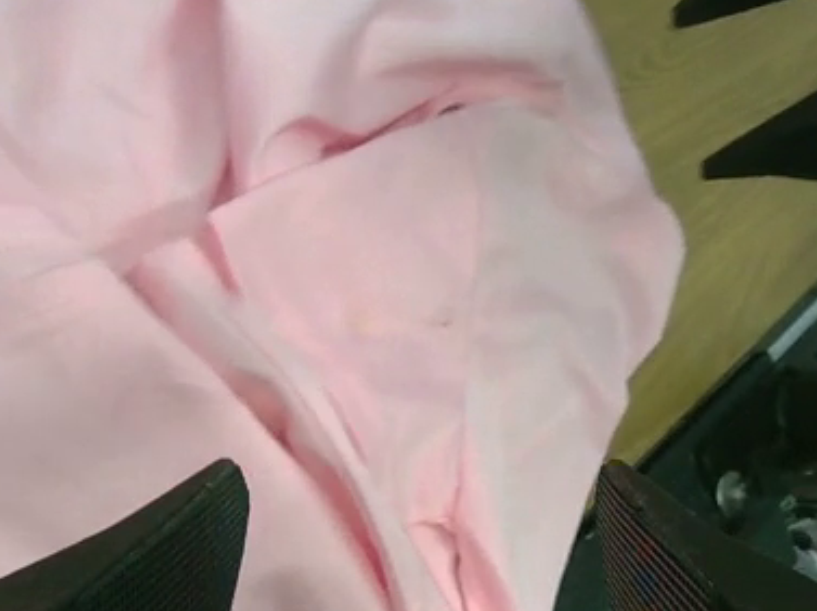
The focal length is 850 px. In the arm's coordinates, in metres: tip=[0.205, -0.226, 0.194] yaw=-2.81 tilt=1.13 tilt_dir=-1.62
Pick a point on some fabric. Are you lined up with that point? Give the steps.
Fabric: pixel (265, 183)
Where the gripper would land if it went straight down: (108, 479)
Error right in the image ≈ 0.048 m
Error up in the image ≈ 0.111 m
Image right, in the arm's axes = (cos(yaw), sin(yaw)) = (cos(-2.81), sin(-2.81)) = (-0.946, -0.326)
Image up, in the arm's axes = (-sin(yaw), cos(yaw)) = (0.326, -0.946)
Move = error right × image right + error up × image up = 0.048 × (-0.946, -0.326) + 0.111 × (0.326, -0.946) = (-0.009, -0.121) m
New position = tip + move = (0.205, -0.226) + (-0.009, -0.121) = (0.196, -0.347) m
Distance to move = √((-0.009)² + (-0.121)²) = 0.121 m
Lined up (within 0.02 m)? 0.121 ≥ 0.02, so no
